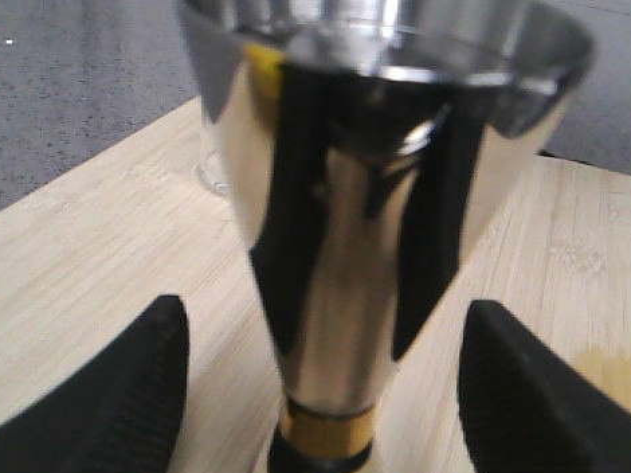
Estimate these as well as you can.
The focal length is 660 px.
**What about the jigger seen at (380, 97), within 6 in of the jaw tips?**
yes

